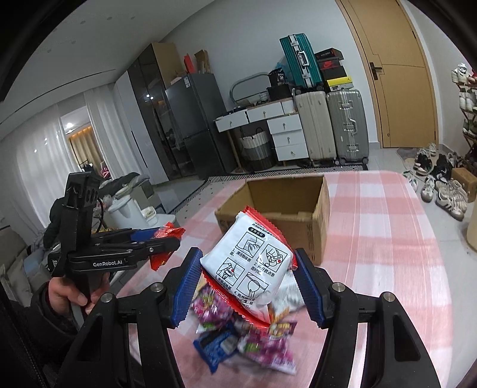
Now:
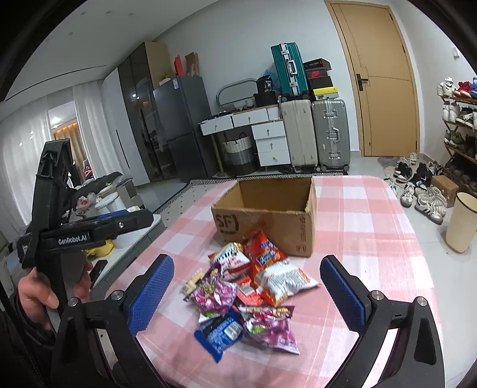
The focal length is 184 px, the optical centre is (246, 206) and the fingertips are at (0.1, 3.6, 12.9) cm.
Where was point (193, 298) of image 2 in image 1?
[193, 307]
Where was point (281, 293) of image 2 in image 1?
[282, 309]
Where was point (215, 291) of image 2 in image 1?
[213, 304]
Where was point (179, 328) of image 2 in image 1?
[180, 335]
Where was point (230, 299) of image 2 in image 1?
[227, 313]
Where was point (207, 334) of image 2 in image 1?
[203, 346]
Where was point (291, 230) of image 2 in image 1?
[298, 238]
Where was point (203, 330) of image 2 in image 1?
[201, 341]
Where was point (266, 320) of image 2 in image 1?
[261, 339]
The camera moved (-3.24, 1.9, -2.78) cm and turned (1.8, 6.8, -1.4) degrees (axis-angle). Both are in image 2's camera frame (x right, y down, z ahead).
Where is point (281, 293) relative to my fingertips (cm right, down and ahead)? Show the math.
In image 1: (282, 309)
Lens distortion: noticeable, but triangulation still works here
Corrected for the turn = (282, 309) rotated by (-1.8, -6.8, 1.4) degrees = (258, 316)
Disparity in x = 258 - 281 = -23 px
Pixels from centre = 258 - 246 = 12 px
Depth = (focal length * move right - pixels from centre * move ahead) / disparity = (184 * (-3.24) - 12 * (-2.78)) / (-23) = (-596.16 - (-33.36)) / (-23) = -562.8 / (-23) = 24.5 cm
Right of the camera ~ 5.2 cm
Down from the camera ~ 12.8 cm
Offset = (right, down, depth) - fingertips = (5.2, 12.8, 24.5) - (0.1, 3.6, 12.9) = (5.1, 9.2, 11.6) cm
Between the fingers? no
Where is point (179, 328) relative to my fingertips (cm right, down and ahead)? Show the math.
In image 1: (180, 335)
Lens distortion: too large to triangulate
Estimated depth ~ 25.3 cm
Right of the camera ~ -11.8 cm
Down from the camera ~ 21.3 cm
Offset = (right, down, depth) - fingertips = (-11.8, 21.3, 25.3) - (0.1, 3.6, 12.9) = (-11.9, 17.7, 12.4) cm
Between the fingers? no
